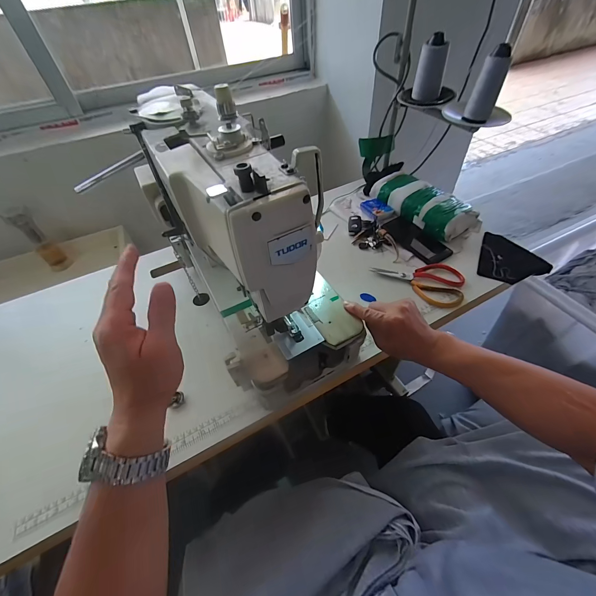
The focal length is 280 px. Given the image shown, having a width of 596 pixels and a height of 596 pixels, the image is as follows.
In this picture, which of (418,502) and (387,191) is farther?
(387,191)

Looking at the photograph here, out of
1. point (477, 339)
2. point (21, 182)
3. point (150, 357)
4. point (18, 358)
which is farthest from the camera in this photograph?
point (477, 339)

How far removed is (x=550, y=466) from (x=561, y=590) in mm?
360

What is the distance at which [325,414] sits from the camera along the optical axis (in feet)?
3.498

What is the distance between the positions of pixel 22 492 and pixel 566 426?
0.970m

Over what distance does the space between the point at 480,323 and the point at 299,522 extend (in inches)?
50.75

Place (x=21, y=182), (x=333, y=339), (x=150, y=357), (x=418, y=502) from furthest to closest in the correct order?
1. (x=21, y=182)
2. (x=418, y=502)
3. (x=333, y=339)
4. (x=150, y=357)

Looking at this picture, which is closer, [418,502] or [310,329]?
[310,329]

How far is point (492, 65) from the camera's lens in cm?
48.8

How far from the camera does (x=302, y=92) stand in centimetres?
99.6

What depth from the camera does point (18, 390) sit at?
0.652 meters

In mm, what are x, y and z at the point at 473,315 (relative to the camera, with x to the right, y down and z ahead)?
(853, 86, 1382)

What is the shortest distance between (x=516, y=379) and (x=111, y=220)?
1198 millimetres

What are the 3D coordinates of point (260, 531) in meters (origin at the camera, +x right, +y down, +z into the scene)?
(-0.060, 0.376, 0.459)

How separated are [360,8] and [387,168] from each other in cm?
48.0

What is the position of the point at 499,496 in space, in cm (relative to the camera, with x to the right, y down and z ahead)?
(36.7, 36.1, 51.7)

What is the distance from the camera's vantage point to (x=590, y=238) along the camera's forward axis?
940 millimetres

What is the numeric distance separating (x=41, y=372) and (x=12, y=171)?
58.2 centimetres

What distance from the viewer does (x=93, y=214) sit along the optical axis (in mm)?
965

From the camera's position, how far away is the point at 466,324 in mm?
1421

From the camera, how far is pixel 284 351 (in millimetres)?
414

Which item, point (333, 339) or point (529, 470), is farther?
point (529, 470)

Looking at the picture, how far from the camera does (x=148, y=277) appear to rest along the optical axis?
69.2 centimetres
